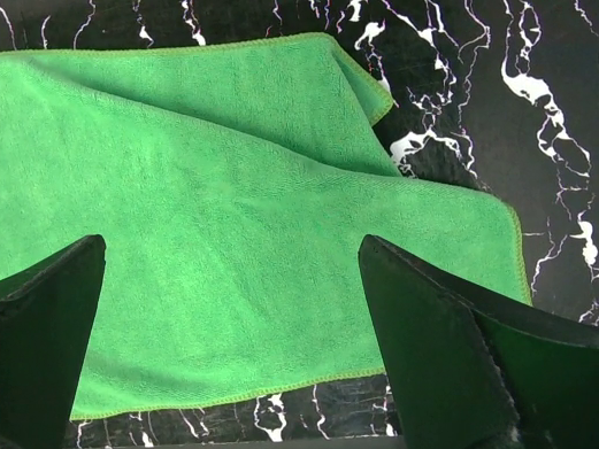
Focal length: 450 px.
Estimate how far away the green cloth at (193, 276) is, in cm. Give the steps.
True span: about 26.9 cm
Edge pixels: (180, 48), (201, 405)
Span in the image = sqrt((201 - 180)^2 + (405 - 48)^2) = 358 px
Distance = focal length * true span / span in the image = 450 * 26.9 / 358 = 33.8 cm
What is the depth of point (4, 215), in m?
0.355
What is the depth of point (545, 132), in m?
0.282
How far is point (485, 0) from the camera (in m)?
0.278
